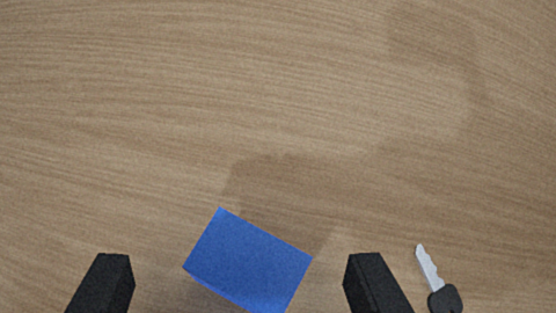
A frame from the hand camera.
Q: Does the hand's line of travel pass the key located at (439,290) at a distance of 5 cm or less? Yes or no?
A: no
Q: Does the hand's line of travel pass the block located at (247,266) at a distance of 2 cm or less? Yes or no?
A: yes
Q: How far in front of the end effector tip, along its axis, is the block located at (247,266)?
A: 10 mm more.
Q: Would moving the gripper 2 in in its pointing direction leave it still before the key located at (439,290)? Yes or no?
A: no
